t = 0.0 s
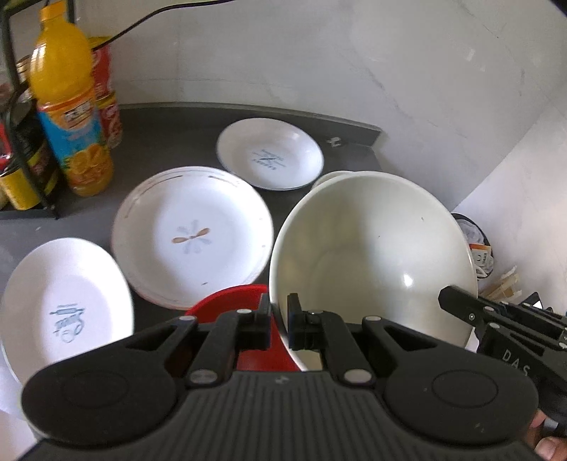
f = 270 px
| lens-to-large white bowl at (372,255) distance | 19.7 cm |
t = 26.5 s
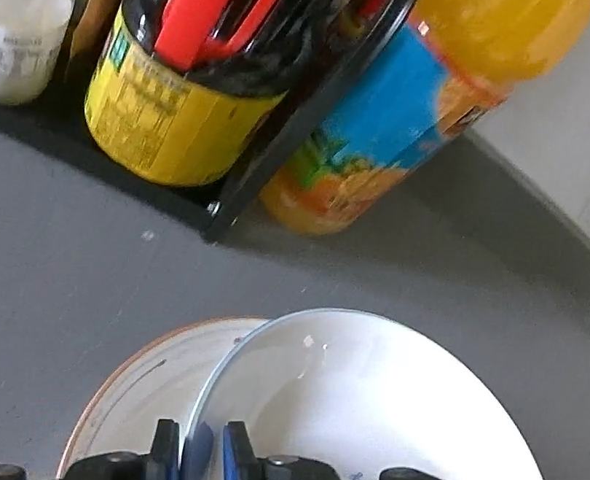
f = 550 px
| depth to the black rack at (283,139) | 24.6 cm |
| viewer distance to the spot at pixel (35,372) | 22.9 cm |
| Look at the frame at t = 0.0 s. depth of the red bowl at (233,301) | 23.4 cm |
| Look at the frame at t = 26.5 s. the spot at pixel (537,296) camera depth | 50.4 cm |
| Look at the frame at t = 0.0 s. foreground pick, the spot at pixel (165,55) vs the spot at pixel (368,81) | the spot at pixel (165,55) |
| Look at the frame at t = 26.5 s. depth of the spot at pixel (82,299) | 25.9 cm |
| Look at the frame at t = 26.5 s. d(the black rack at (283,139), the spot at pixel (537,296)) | 37.1 cm |
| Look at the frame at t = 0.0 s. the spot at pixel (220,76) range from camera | 37.0 cm |
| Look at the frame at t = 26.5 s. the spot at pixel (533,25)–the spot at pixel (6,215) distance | 27.5 cm |
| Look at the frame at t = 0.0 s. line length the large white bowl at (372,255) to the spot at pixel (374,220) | 3.0 cm |
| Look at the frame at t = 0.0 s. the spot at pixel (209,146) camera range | 41.3 cm |
